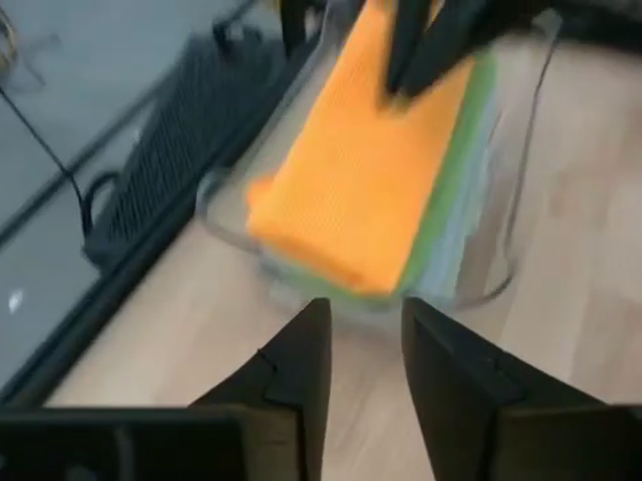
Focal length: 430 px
**How far into the scene is the spot at column 84, row 148, counting from the camera?
[1] 120.0 inches [2] 64.5 inches**
2

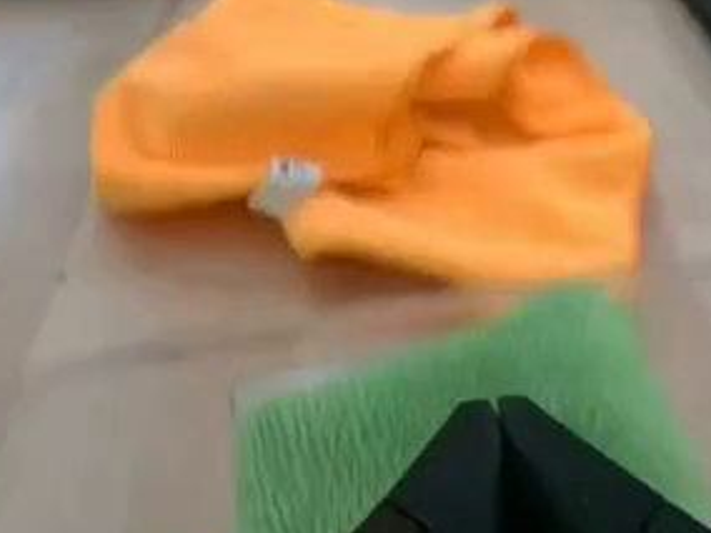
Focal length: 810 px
**How far into the scene is the spot at column 271, row 128, counting from the camera?
[1] 12.3 inches [2] 8.5 inches [3] 4.0 inches [4] 5.8 inches**
1

